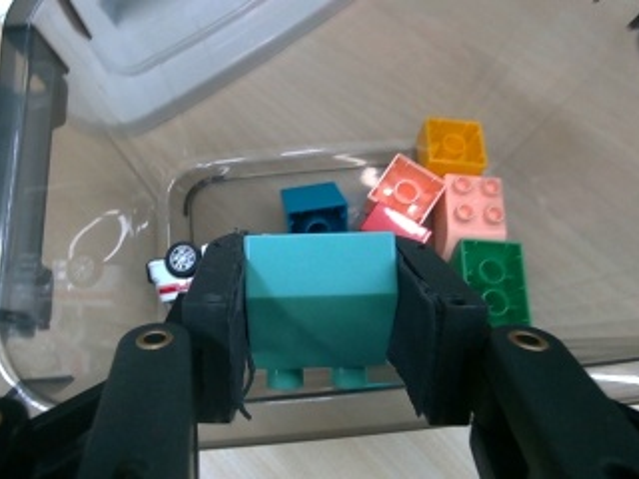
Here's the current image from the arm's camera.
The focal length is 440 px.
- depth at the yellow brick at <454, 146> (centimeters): 26
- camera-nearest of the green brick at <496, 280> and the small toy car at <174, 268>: small toy car
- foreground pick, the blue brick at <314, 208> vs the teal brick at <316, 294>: teal brick
